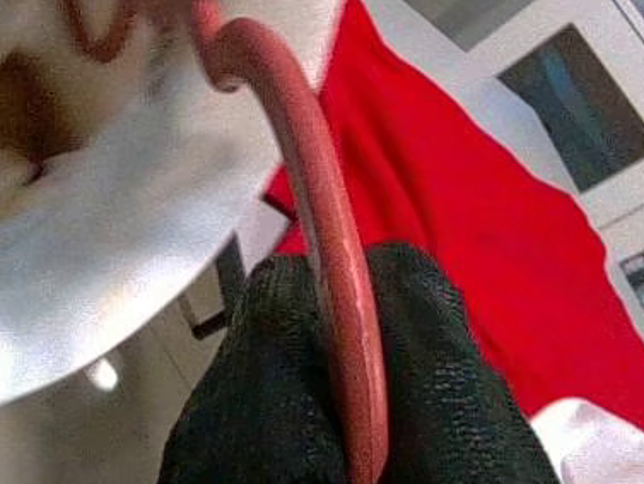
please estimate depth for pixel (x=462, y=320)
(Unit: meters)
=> 0.077 metres
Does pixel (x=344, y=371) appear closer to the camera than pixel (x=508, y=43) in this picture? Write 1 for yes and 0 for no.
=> 1
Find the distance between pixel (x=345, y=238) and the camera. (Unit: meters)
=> 0.062 metres
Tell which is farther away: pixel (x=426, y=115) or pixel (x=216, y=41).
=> pixel (x=426, y=115)
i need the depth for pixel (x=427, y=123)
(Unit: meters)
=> 0.558 metres
